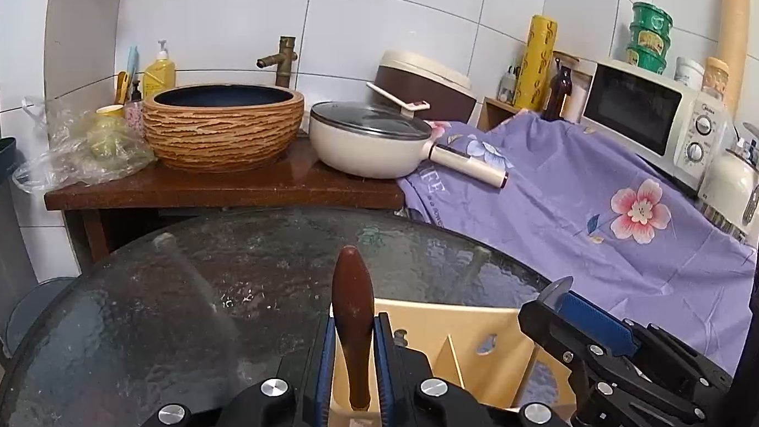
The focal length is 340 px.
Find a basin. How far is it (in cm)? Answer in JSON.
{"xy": [224, 130], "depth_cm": 58.0}
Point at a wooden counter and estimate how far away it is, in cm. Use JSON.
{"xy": [224, 191], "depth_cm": 60.3}
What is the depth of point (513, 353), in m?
0.20
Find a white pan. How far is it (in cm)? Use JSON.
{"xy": [374, 141], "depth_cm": 65.8}
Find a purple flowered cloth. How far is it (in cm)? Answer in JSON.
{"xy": [605, 207], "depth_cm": 66.6}
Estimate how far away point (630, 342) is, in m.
0.13
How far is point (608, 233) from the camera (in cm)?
63.7
